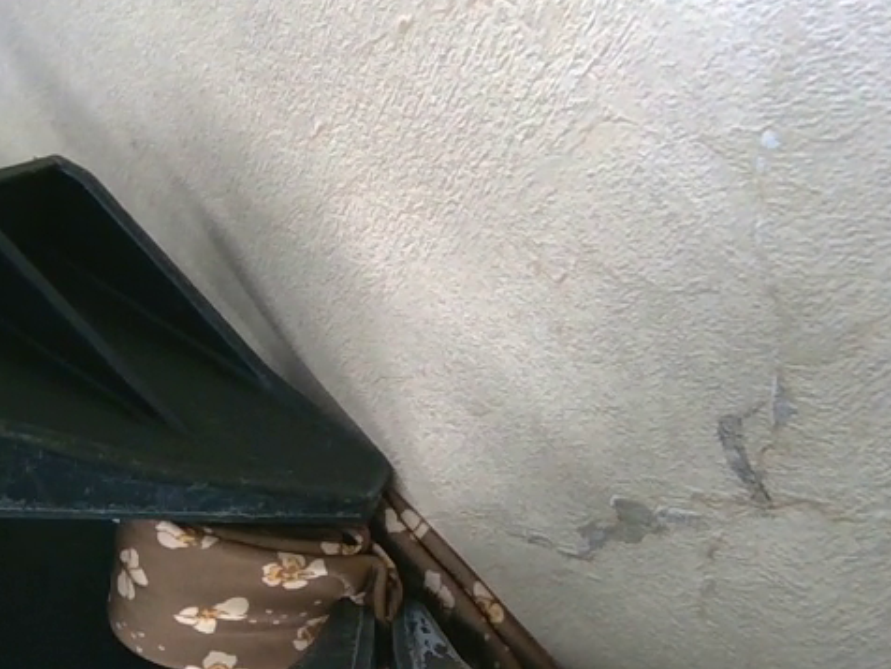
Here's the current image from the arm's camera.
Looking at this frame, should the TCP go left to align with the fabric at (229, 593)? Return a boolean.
true
